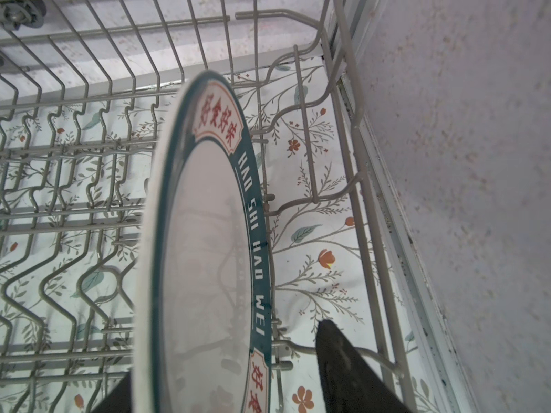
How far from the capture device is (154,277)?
46 mm

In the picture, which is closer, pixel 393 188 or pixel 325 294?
pixel 325 294

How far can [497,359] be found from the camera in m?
0.214

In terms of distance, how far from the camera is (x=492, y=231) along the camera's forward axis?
19.8 centimetres

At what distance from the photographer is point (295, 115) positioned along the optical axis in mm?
259

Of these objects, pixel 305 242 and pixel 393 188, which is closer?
pixel 305 242

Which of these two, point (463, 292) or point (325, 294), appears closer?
point (325, 294)

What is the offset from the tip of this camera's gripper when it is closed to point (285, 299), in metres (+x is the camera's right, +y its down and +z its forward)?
(0.019, 0.028, 0.112)

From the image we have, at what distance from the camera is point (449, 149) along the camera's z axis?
0.219m

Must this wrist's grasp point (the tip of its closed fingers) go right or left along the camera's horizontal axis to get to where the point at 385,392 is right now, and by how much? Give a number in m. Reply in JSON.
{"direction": "right", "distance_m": 0.039}

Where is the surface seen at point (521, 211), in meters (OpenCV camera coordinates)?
(0.166, 0.003, 0.178)

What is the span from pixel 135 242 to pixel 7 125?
0.215m

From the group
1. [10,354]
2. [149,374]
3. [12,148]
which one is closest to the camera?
[149,374]

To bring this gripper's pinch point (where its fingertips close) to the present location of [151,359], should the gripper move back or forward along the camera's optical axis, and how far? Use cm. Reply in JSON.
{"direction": "back", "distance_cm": 5.1}

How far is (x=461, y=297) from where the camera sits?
0.773ft

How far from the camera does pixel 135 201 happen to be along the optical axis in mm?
219

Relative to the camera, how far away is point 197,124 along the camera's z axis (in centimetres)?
8.0

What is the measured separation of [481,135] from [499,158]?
20 millimetres

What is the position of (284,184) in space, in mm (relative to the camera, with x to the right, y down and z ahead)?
(8, -21, 236)

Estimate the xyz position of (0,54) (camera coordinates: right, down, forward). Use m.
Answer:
(-0.291, -0.151, 0.210)

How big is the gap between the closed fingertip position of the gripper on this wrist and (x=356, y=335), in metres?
0.142

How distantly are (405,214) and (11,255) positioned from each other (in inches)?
16.26

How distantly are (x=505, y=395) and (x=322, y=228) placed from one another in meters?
0.189

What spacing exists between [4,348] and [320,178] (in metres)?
0.316

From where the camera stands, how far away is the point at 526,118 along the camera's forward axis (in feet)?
0.539

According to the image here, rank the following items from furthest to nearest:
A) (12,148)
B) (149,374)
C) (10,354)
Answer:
(12,148) > (10,354) > (149,374)

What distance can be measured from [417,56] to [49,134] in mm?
392
